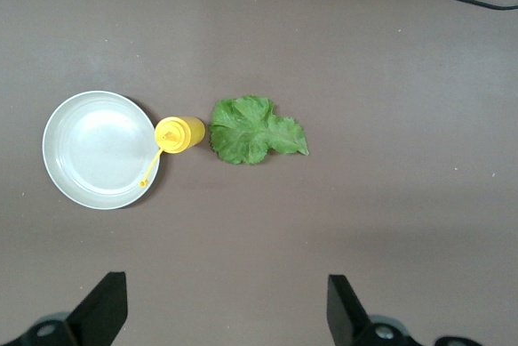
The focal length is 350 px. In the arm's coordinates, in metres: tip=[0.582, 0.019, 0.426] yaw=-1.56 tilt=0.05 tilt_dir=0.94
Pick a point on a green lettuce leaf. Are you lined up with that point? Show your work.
Green lettuce leaf: at (255, 130)
Going straight down, the gripper lands at: (253, 170)
Error right in the image ≈ 0.005 m
Error up in the image ≈ 0.068 m
Image right, in the arm's axes = (cos(yaw), sin(yaw)) = (cos(-1.56), sin(-1.56)) = (0.011, -1.000)
Image up, in the arm's axes = (-sin(yaw), cos(yaw)) = (1.000, 0.011)
Move = error right * image right + error up * image up = 0.005 * (0.011, -1.000) + 0.068 * (1.000, 0.011) = (0.068, -0.004) m
New position = tip + move = (0.582, 0.019) + (0.068, -0.004) = (0.650, 0.015) m
Length of the move = sqrt(0.068^2 + (-0.004)^2) = 0.068 m
Lined up (within 0.02 m)? 0.068 >= 0.02, so no
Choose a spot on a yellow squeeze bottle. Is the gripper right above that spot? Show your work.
Yellow squeeze bottle: at (180, 133)
Going straight down, the gripper lands at: (253, 170)
Error right in the image ≈ -0.086 m
Error up in the image ≈ 0.067 m
Image right, in the arm's axes = (cos(yaw), sin(yaw)) = (cos(-1.56), sin(-1.56)) = (0.011, -1.000)
Image up, in the arm's axes = (-sin(yaw), cos(yaw)) = (1.000, 0.011)
Move = error right * image right + error up * image up = -0.086 * (0.011, -1.000) + 0.067 * (1.000, 0.011) = (0.066, 0.087) m
New position = tip + move = (0.582, 0.019) + (0.066, 0.087) = (0.648, 0.106) m
Length of the move = sqrt(0.066^2 + 0.087^2) = 0.109 m
Lined up (within 0.02 m)? 0.109 >= 0.02, so no
